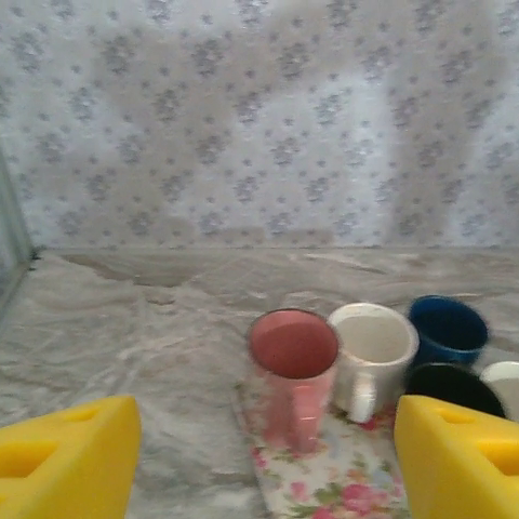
**Question:** Along whichever side is longest, how long is the pink mug located at (293, 343)?
(1) 8.4 cm (2) 13.6 cm
**Answer:** 2

**Question:** How wide does the pink mug located at (293, 343) measure?
(1) 4.4 cm (2) 13.2 cm (3) 7.6 cm
**Answer:** 3

**Question:** Report the point-to-point distance between the floral tray located at (348, 480) and the pink mug located at (293, 343).
(1) 8.1 cm (2) 14.1 cm
**Answer:** 2

**Question:** Which one's further back, the cream glazed ceramic mug located at (380, 341) or the floral tray?
(1) the cream glazed ceramic mug (2) the floral tray
**Answer:** 1

